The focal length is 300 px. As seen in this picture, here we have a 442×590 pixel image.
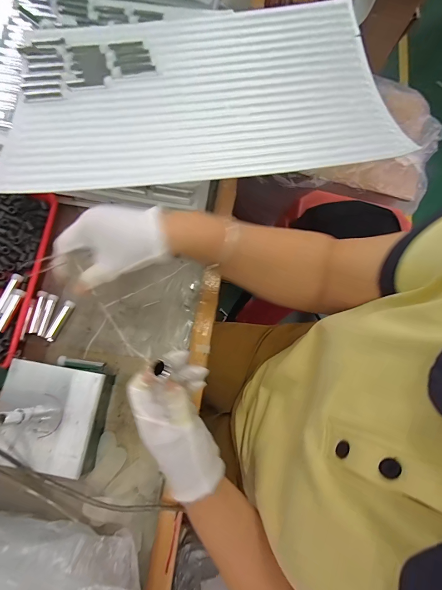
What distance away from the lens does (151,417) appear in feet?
0.880

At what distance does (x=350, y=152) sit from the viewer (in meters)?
0.367

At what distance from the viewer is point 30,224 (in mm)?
442

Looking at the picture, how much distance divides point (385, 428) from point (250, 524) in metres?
0.187

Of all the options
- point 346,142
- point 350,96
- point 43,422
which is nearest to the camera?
point 43,422

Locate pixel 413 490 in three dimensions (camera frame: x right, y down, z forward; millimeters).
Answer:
(103, 107, 162)

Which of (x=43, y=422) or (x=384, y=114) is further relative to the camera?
(x=384, y=114)

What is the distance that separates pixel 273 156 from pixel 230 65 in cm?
18.8

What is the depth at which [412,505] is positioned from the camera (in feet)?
0.533

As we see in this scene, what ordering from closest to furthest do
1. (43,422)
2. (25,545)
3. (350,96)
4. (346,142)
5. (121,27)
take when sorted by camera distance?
(25,545) → (43,422) → (346,142) → (350,96) → (121,27)

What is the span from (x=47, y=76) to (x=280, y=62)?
338 millimetres

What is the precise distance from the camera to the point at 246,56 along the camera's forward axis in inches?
18.06

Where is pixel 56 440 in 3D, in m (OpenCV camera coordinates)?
(-0.199, 0.176, 0.330)

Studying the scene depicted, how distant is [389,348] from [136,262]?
224 millimetres

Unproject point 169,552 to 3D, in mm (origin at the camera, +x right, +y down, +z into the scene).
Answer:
(-63, 309, 331)

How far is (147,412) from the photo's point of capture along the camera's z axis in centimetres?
26.8

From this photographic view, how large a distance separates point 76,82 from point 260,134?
27.9 centimetres

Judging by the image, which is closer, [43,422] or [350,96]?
[43,422]

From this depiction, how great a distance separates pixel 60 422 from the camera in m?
0.339

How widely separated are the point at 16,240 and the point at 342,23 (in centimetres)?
58.7

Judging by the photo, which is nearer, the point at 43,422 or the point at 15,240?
the point at 43,422

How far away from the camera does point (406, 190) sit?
852 mm

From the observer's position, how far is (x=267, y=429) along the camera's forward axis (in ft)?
1.187
